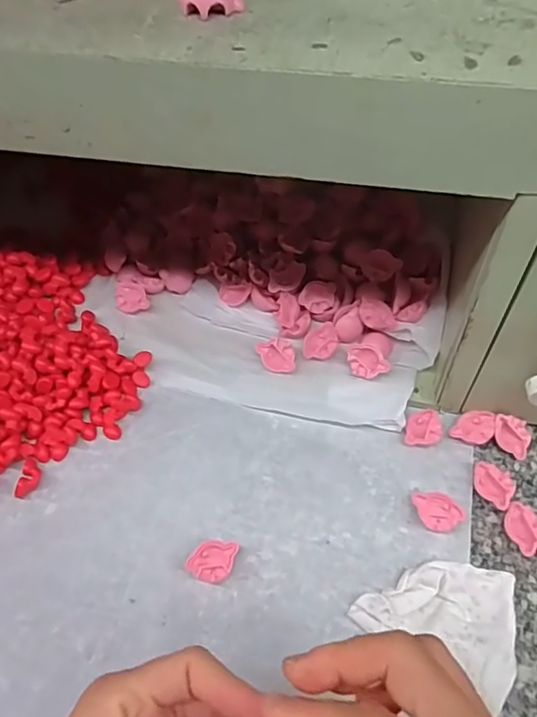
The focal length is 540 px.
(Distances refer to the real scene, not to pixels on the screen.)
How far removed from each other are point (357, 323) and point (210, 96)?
252mm

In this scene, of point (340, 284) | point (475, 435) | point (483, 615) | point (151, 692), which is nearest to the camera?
point (151, 692)

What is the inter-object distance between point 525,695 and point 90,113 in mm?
439

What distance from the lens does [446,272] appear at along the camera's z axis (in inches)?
18.84

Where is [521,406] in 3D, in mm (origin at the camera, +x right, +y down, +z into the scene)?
(207, 40, 446)

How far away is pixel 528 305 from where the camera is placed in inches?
13.56

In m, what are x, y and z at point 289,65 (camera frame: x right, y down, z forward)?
(0.010, -0.138, 0.254)

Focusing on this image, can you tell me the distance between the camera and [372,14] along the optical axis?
27.3 cm

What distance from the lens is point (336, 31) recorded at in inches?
10.46

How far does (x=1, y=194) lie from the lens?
58.5cm

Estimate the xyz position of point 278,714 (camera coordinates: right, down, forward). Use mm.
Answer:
(4, 130, 201)

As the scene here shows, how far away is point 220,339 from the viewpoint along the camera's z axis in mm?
504

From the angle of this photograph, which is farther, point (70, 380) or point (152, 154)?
point (70, 380)

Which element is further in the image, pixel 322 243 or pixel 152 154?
pixel 322 243

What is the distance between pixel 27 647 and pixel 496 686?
0.31m

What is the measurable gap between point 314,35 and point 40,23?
0.474 feet

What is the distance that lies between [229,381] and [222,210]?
0.18 m

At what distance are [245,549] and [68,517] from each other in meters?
0.14

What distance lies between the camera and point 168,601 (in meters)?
0.39

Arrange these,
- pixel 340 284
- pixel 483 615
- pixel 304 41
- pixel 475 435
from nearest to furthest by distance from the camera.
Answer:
pixel 304 41
pixel 483 615
pixel 475 435
pixel 340 284

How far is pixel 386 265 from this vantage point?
1.596ft

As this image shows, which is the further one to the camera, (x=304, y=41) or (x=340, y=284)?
(x=340, y=284)

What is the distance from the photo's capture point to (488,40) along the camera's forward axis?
253 millimetres
